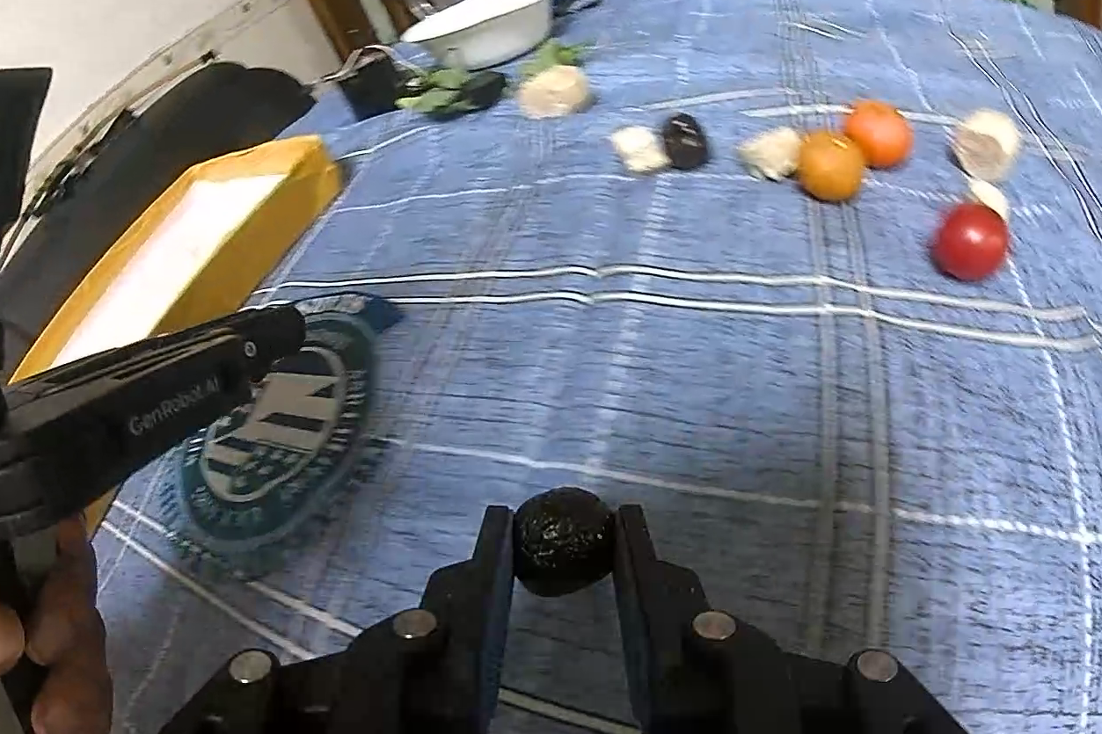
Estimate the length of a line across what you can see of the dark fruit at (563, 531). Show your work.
Physical span ≈ 2.4 cm
Opposite edges: (563, 487), (563, 594)
Span in the image = 594 - 487 = 107 px
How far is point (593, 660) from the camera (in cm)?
12.7
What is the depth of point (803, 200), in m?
0.21
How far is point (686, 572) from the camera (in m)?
0.09
